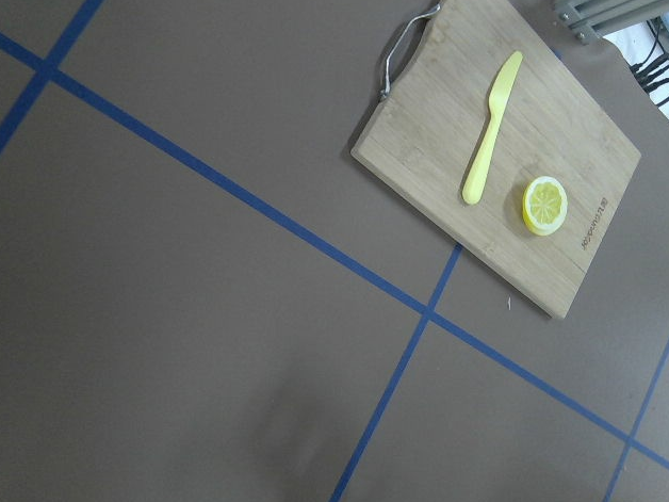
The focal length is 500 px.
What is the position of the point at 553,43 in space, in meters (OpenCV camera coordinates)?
(0.252, -0.239, 0.571)

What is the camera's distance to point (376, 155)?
18.42 inches

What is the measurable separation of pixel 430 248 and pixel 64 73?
1.187 feet

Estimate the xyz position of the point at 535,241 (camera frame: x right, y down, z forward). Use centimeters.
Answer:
(22.6, -1.1, 55.8)

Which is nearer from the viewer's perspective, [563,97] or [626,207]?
[563,97]

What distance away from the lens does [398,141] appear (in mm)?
477

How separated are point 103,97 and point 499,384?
1.616 ft

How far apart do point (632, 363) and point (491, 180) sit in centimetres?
35.4

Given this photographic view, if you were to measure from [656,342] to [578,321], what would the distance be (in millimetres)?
162

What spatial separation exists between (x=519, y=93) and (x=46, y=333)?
0.505m

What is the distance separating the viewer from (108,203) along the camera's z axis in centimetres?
38.9

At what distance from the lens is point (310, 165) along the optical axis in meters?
0.457

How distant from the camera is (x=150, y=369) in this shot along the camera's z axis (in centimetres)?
40.9

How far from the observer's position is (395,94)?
47.2 cm

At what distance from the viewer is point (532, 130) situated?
54.7 centimetres

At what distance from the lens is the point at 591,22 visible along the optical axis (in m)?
0.557

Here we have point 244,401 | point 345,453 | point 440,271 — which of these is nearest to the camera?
point 244,401

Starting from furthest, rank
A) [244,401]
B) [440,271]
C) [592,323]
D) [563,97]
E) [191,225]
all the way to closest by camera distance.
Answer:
[592,323] > [563,97] > [440,271] > [244,401] > [191,225]

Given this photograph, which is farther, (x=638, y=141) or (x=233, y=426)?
(x=638, y=141)

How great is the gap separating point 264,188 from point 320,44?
0.467ft

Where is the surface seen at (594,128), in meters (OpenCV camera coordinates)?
(0.310, -0.146, 0.589)

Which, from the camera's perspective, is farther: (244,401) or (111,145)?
(244,401)

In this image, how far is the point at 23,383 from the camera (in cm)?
37.1
